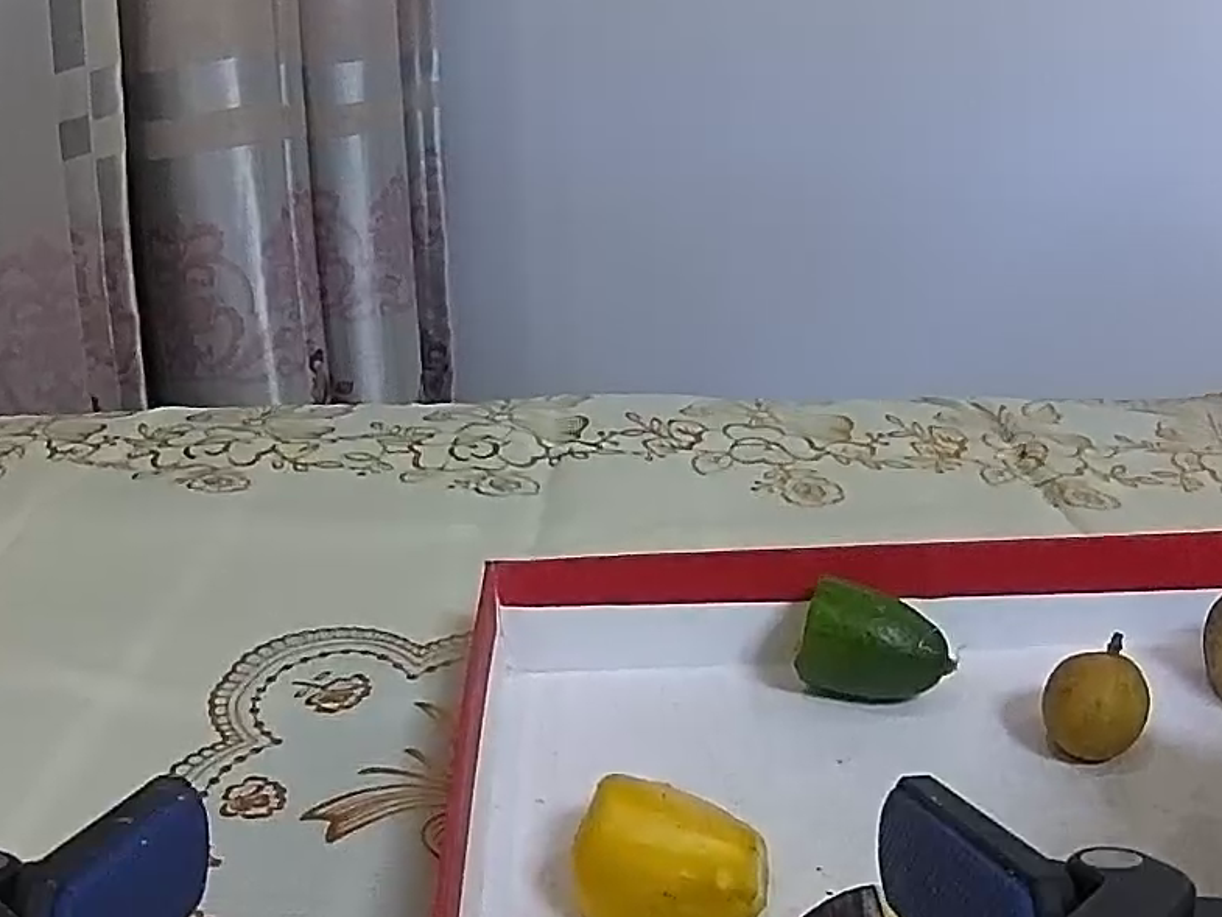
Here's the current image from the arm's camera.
The estimated width of the green fruit near (863, 646) is 29 millimetres.
Measured point to point, the green fruit near (863, 646) and the small tan fruit near (1096, 702) are 65 millimetres apart.
